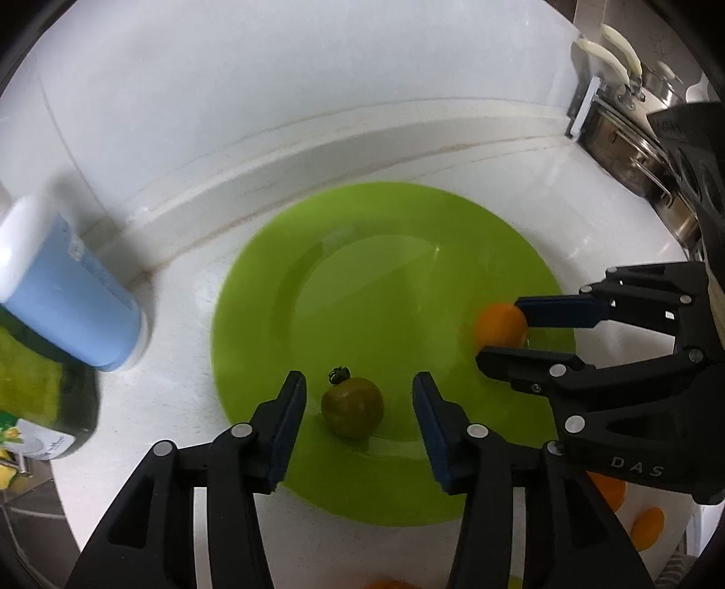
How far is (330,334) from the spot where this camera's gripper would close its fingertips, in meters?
0.04

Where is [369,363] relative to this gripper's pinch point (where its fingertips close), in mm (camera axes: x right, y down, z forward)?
(6, -4, 17)

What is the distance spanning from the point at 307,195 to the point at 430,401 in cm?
19.7

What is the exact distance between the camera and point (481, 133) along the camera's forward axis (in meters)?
0.27

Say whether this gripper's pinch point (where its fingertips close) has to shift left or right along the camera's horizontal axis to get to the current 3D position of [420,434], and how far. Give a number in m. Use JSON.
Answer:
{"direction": "right", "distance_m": 0.031}

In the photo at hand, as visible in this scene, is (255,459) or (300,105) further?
(300,105)

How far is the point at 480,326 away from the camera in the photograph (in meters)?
0.14

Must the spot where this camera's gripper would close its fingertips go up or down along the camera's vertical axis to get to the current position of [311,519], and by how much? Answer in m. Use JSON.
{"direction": "down", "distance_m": 0.073}

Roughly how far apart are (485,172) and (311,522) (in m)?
0.33

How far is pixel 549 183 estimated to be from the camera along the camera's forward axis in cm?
25.9

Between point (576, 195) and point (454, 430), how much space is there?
35.4 cm

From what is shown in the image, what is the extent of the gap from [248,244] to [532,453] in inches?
7.10

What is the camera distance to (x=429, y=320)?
161 millimetres

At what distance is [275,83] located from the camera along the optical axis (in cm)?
14.1

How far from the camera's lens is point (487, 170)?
256 millimetres

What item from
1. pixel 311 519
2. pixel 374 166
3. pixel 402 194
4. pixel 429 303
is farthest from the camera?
pixel 374 166

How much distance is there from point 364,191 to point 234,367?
0.488 feet

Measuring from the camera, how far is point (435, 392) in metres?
0.10

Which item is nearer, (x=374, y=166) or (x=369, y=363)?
(x=369, y=363)

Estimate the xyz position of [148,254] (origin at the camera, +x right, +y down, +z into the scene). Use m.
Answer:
(-0.165, -0.041, 0.170)

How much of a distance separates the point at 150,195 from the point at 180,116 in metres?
0.06

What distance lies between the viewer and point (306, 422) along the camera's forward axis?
124 millimetres

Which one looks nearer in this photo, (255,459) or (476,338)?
(255,459)

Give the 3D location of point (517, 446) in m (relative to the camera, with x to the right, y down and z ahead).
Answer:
(0.050, 0.044, 0.069)

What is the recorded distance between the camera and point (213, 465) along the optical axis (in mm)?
59

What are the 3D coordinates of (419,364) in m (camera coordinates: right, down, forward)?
(0.033, 0.031, 0.148)

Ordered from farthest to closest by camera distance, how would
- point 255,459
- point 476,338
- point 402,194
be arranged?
point 402,194, point 476,338, point 255,459
